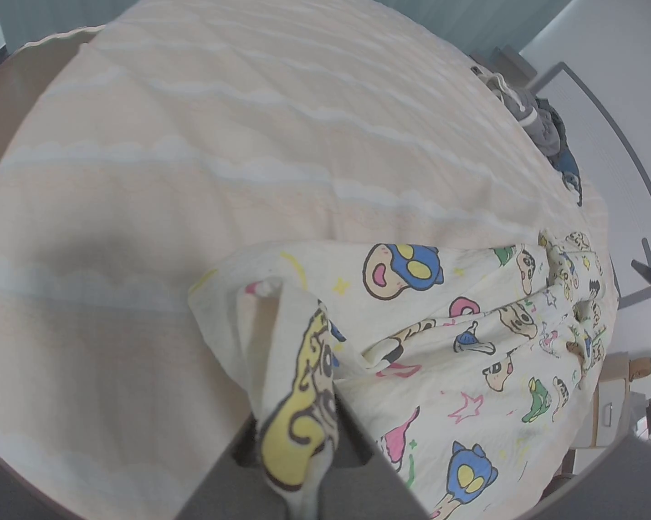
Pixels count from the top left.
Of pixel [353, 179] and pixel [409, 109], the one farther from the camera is pixel [409, 109].
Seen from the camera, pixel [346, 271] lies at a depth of 11.0 cm.
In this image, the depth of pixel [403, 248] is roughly 12.8 cm.
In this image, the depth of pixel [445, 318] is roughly 12.8 cm.
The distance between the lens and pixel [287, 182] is 13.2 cm.
